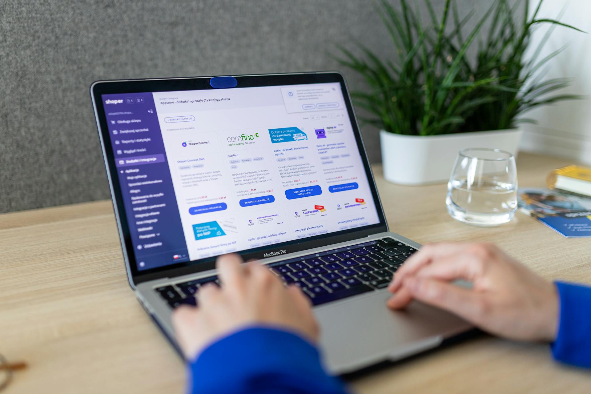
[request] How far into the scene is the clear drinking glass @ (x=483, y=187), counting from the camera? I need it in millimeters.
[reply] It's 732 millimeters away.
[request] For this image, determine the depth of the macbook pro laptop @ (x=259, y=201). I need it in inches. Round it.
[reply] I'd say 25 inches.
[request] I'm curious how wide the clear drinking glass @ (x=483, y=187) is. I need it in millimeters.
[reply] Around 88 millimeters, I'd say.
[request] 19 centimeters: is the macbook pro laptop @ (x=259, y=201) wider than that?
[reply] yes
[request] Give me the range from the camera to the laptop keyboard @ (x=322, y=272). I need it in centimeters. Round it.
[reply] The camera is 58 centimeters from the laptop keyboard @ (x=322, y=272).
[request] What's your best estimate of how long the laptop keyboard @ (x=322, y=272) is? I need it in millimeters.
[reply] Maybe 228 millimeters.
